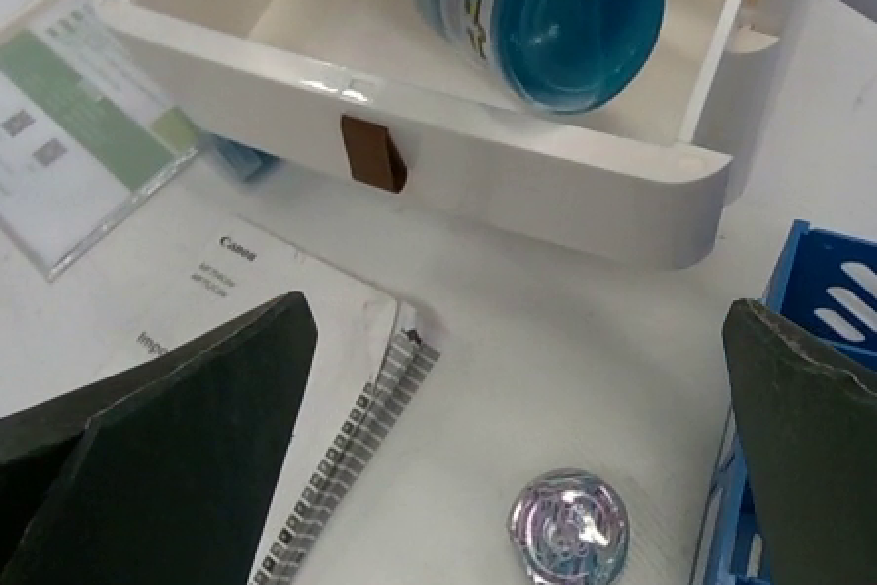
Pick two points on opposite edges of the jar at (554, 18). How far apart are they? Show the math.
Actual span ≈ 7.9 cm
Edge pixels: (433, 28), (661, 10)
Apparent span = √((661 − 433)² + (28 − 10)²) = 229 px
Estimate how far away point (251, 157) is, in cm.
51.0
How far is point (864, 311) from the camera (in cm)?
40.6
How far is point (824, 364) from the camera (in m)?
0.106
